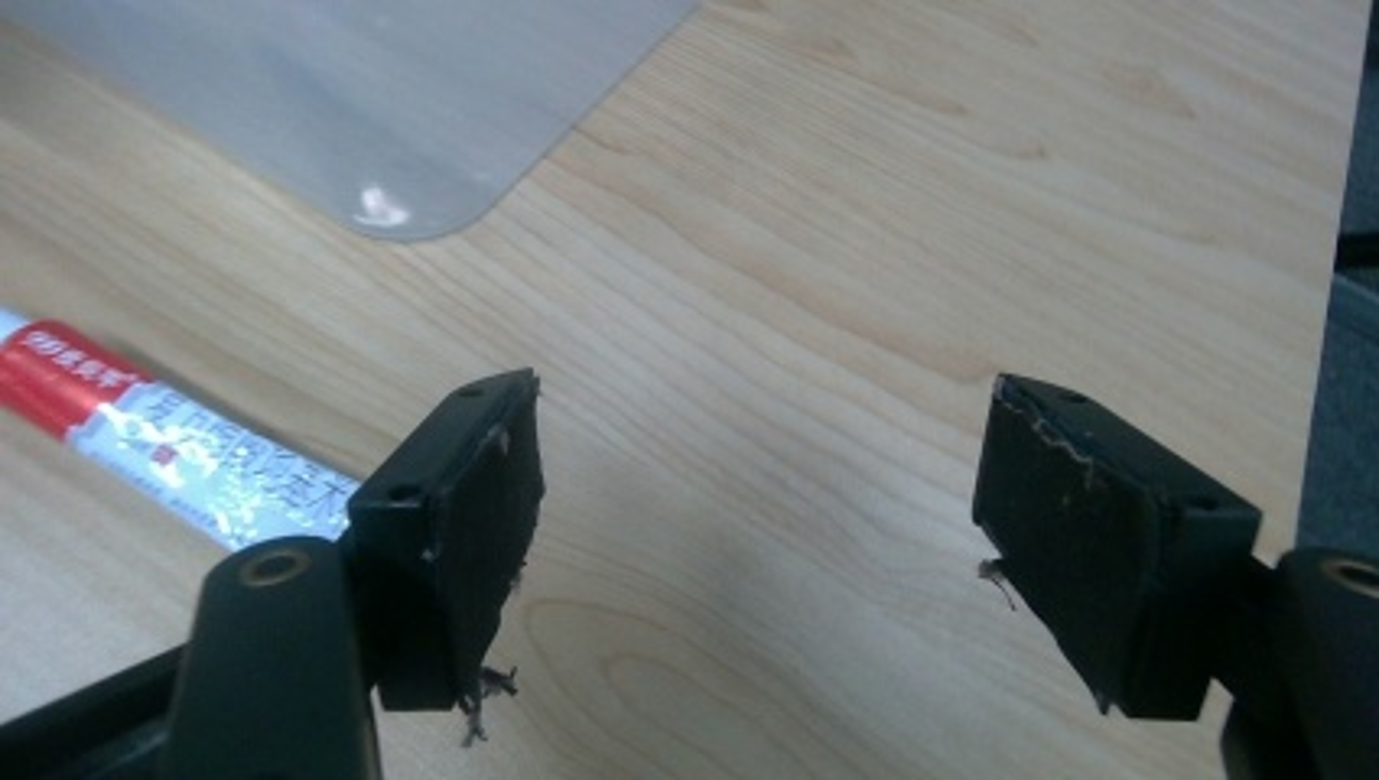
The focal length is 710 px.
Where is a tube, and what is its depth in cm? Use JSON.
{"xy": [222, 476], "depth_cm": 14.7}
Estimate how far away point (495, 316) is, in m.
0.19
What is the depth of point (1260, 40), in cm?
30.9
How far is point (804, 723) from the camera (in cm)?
15.9
